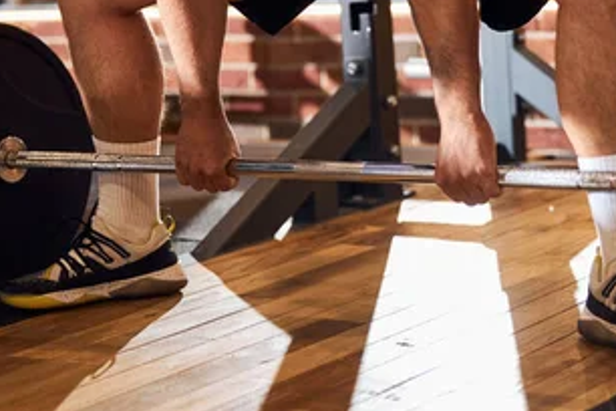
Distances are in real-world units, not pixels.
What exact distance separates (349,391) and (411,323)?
0.32 m

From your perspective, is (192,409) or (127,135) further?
(127,135)

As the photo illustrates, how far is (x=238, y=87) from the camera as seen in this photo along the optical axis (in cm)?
398

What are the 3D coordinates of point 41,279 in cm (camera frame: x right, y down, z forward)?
(-38, 11, 223)

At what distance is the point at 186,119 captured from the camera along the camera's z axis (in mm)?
1933

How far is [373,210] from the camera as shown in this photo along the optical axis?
2929 millimetres

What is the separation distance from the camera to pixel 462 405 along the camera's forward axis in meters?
1.63

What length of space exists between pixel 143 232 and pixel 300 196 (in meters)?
0.54

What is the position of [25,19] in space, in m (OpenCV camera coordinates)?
(-0.78, -0.51, 4.29)

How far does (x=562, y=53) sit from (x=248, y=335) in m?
0.55

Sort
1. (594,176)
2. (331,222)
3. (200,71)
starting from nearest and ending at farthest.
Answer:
(594,176) → (200,71) → (331,222)

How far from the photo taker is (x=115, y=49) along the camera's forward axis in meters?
2.23

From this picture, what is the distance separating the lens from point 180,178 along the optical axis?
6.28ft

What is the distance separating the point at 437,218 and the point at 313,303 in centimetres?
67

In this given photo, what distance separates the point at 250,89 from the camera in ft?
13.0

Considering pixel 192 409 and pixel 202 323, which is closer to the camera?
pixel 192 409

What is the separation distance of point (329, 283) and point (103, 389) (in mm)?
591

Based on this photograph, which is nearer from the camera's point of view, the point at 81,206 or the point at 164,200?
the point at 81,206

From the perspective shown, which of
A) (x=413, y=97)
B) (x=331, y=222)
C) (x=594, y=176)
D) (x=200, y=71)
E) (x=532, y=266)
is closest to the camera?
(x=594, y=176)

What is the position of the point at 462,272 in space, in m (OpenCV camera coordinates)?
(0.24, 0.10, 2.32)

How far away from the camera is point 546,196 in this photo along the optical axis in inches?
116

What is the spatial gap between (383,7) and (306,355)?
1.13 meters

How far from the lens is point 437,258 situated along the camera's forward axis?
2.43 meters
